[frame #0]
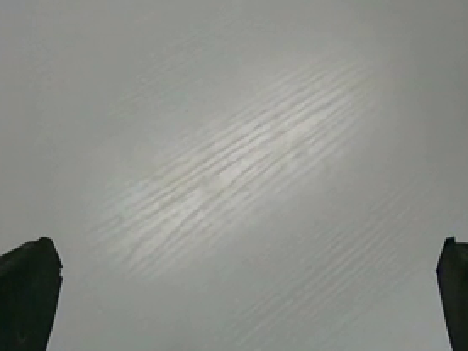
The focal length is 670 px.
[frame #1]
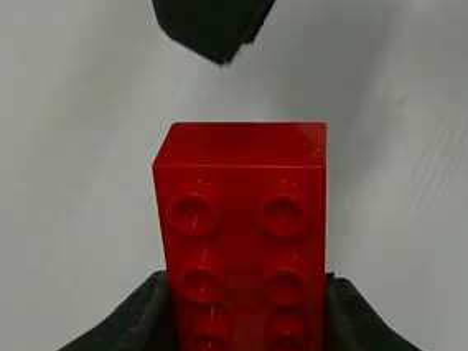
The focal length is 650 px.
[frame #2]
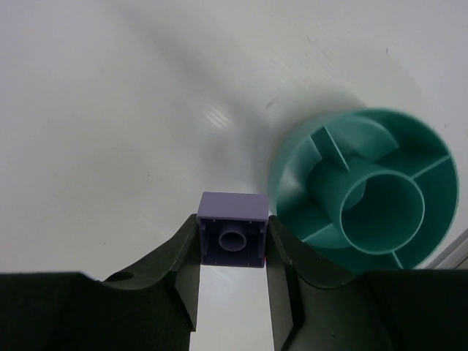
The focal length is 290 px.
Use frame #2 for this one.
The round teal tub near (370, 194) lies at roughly 11.2 in from the camera.
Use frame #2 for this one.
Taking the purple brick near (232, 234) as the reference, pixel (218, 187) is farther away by 7.3 in.
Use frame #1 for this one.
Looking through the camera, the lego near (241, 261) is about 4.8 in away.
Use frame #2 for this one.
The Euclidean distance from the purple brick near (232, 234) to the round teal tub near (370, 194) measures 7.8 in.
